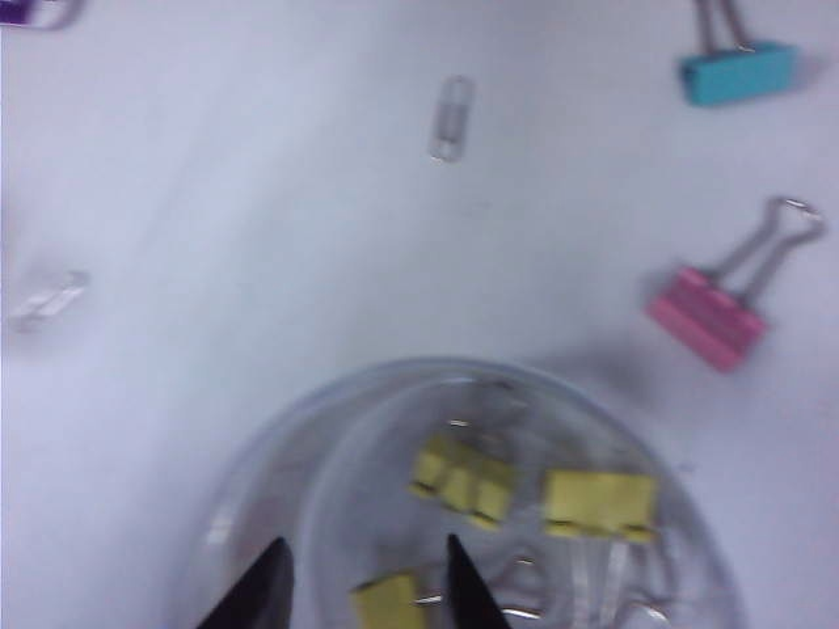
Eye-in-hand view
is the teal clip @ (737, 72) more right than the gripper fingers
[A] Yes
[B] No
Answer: A
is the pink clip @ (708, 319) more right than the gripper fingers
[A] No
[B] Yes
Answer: B
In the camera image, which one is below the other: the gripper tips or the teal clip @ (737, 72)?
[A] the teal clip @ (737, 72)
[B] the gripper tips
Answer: B
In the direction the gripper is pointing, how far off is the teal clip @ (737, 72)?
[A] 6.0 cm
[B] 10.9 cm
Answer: B
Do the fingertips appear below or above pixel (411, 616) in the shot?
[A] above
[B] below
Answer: A
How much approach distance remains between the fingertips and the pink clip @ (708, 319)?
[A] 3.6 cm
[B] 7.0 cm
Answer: B
